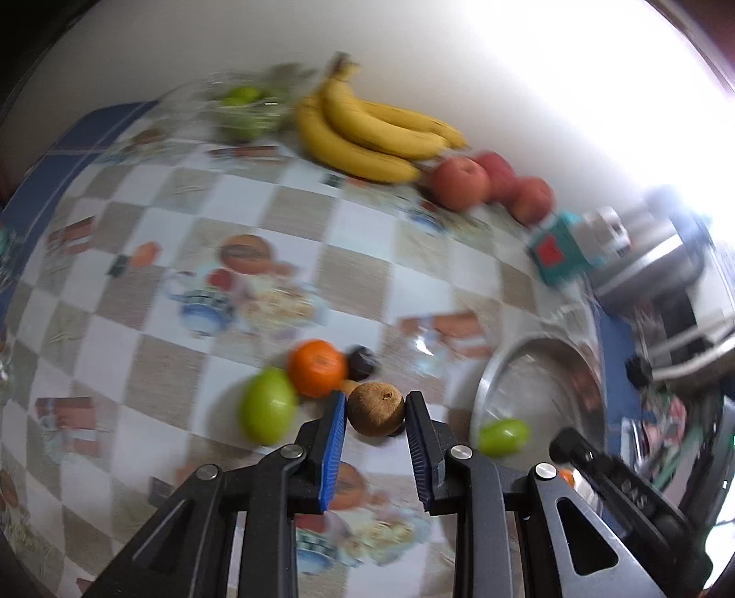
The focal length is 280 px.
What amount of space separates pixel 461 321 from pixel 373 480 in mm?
169

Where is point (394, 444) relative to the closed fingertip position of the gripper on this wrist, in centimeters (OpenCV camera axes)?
(1.8, 6.0, 7.9)

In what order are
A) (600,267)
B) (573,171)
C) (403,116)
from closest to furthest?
(403,116) → (573,171) → (600,267)

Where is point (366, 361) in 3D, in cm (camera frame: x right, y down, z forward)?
(-0.4, 2.8, 20.8)

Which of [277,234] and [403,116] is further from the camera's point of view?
[403,116]

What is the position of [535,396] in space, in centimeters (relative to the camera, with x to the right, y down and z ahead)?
(18.2, 8.0, 27.0)

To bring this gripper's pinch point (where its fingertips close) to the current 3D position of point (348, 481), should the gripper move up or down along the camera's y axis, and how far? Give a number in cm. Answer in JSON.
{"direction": "down", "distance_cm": 8.3}

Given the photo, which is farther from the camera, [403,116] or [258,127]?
[403,116]

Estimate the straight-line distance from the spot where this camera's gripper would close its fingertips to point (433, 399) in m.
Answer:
0.12

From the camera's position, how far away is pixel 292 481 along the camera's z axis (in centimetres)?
6.7

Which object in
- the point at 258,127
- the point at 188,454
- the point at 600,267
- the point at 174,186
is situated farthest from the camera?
the point at 600,267

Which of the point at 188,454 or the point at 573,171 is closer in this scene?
the point at 188,454

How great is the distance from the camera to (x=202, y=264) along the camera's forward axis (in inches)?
8.34

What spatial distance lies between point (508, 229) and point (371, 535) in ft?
1.33

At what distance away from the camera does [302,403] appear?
0.658 feet

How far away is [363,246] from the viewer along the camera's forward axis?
0.864 ft

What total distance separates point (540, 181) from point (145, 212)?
518 mm

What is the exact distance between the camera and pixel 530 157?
13.85 inches

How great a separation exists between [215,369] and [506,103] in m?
0.49

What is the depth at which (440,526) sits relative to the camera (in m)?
0.19

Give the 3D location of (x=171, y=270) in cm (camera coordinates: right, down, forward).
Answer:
(-17.7, -4.8, 20.1)

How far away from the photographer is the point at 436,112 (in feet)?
1.05

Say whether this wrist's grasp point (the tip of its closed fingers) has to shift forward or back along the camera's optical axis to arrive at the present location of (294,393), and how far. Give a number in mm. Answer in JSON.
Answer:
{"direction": "forward", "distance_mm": 52}

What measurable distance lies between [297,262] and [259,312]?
0.187 ft

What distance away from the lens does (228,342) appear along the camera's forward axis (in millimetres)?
199

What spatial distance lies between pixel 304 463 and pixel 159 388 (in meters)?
0.17

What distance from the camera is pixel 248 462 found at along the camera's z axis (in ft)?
0.56
